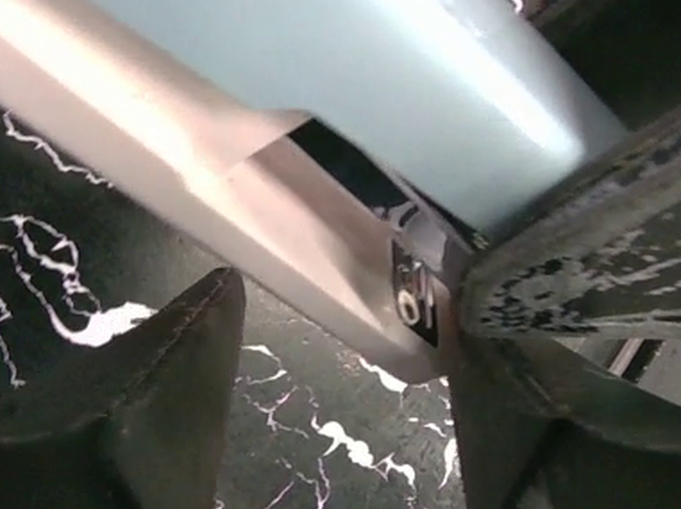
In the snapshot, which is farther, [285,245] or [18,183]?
[18,183]

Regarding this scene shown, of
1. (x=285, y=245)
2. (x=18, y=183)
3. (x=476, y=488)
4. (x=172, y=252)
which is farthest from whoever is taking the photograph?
(x=172, y=252)

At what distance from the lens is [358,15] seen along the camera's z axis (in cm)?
6.3

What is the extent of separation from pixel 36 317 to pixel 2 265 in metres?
0.021

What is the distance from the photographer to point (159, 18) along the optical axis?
0.205ft

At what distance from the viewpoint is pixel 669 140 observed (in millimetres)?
73

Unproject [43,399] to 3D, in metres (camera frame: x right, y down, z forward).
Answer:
(-0.035, 0.017, 0.083)

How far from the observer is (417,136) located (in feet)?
0.242

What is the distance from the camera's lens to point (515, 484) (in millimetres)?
84

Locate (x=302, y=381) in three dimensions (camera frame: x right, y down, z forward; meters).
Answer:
(-0.015, 0.050, 0.284)

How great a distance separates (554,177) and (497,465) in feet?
0.130

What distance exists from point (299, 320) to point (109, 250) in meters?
0.079

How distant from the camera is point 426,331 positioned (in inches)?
4.38

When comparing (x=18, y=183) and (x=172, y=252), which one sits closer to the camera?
(x=18, y=183)

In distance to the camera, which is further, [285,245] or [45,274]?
[45,274]

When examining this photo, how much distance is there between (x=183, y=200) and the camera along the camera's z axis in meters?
0.079

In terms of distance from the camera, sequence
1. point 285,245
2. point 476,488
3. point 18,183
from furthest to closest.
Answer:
point 18,183
point 476,488
point 285,245

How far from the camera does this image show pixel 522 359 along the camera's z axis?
0.098 m

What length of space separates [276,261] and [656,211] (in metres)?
0.044

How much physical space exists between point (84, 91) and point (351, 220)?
0.140 ft

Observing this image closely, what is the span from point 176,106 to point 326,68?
0.018 m

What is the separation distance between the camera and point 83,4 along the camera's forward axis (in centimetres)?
6.5

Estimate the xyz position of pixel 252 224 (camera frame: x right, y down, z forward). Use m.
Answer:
(-0.011, -0.004, 0.084)
